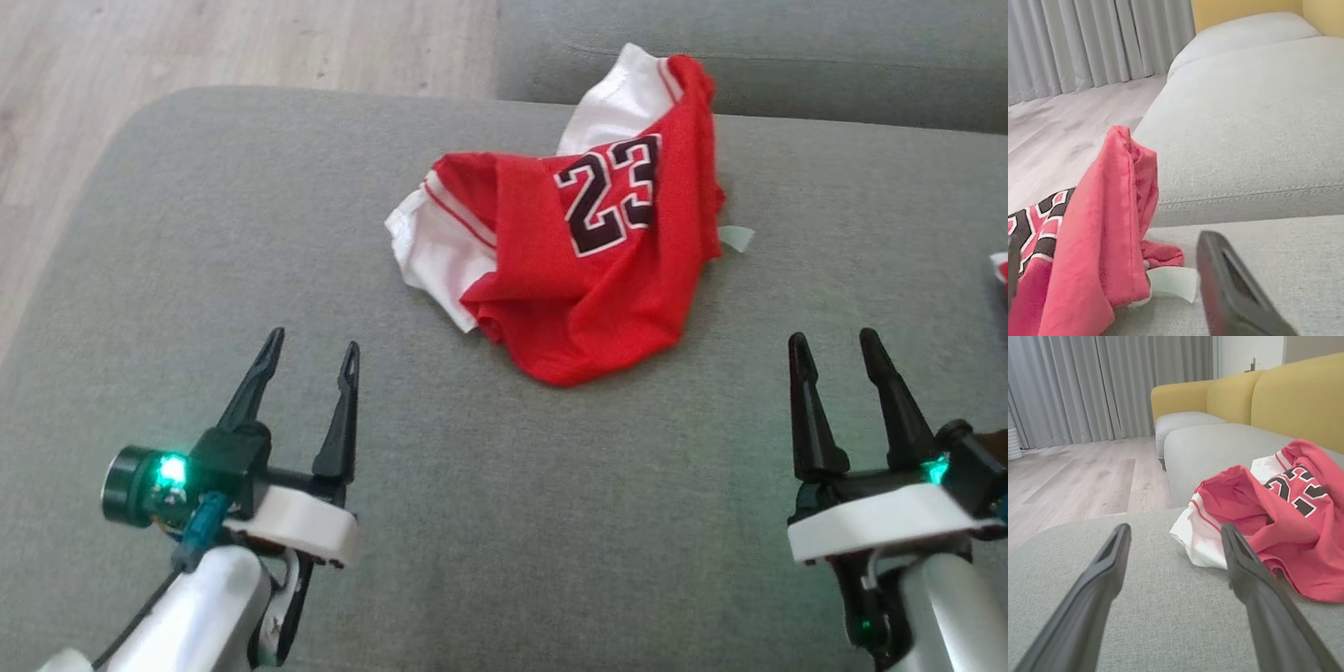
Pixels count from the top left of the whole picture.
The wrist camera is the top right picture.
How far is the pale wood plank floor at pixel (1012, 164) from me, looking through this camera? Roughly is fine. 7 feet
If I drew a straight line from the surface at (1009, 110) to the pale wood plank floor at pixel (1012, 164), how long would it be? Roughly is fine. 5 feet
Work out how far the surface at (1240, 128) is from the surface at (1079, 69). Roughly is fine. 11 feet
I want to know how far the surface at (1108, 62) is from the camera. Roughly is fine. 12 feet
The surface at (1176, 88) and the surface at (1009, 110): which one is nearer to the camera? the surface at (1176, 88)
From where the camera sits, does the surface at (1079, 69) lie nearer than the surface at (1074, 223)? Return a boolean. false
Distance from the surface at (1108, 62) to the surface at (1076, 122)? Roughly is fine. 4 feet
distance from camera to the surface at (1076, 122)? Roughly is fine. 9 feet
